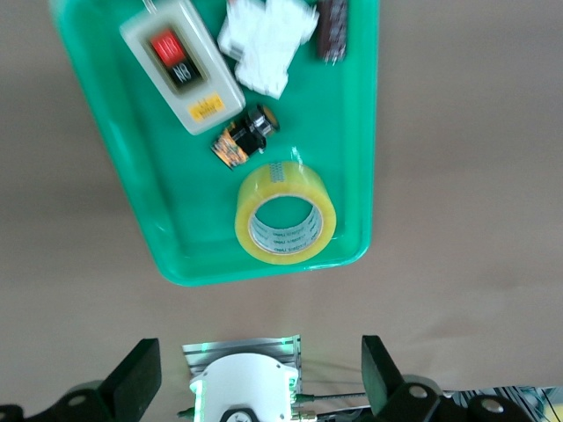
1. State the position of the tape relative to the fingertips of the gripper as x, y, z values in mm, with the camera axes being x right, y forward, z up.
(-1, 238, 26)
